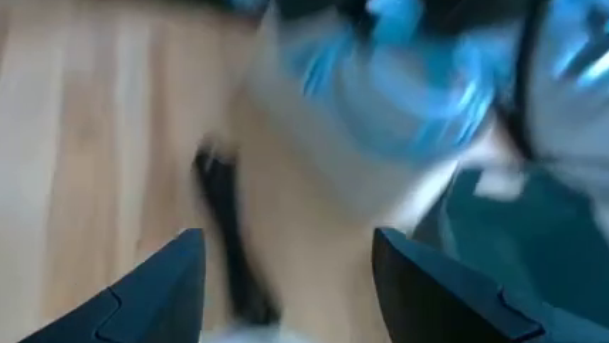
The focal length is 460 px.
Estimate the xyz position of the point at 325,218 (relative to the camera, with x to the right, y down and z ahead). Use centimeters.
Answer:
(1.6, 3.9, 38.1)

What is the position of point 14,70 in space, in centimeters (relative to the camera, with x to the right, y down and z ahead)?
(-22.5, -7.9, 33.6)

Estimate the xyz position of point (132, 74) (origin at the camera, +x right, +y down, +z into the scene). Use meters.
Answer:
(-0.148, -0.084, 0.385)

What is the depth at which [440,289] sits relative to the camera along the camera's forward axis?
8.3cm

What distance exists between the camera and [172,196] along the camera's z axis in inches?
13.01

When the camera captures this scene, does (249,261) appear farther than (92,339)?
Yes

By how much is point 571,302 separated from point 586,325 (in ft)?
1.24

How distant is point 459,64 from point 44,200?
317mm

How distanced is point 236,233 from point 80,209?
105 mm

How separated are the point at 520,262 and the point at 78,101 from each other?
403mm

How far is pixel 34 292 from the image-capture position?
0.25 metres

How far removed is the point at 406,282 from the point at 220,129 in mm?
314

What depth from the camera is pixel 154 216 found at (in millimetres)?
315

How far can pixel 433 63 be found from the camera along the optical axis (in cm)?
36.4

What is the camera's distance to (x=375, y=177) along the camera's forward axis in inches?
15.45

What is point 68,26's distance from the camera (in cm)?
38.7

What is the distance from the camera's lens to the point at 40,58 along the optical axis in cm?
35.2

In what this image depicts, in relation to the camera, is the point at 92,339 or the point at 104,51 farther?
the point at 104,51

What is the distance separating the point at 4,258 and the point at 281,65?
0.816 feet

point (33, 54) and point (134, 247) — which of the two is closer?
point (134, 247)

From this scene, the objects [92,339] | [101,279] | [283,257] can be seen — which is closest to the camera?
[92,339]

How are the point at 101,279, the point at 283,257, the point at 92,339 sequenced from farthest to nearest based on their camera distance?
the point at 283,257
the point at 101,279
the point at 92,339

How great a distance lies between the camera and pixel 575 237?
403 millimetres
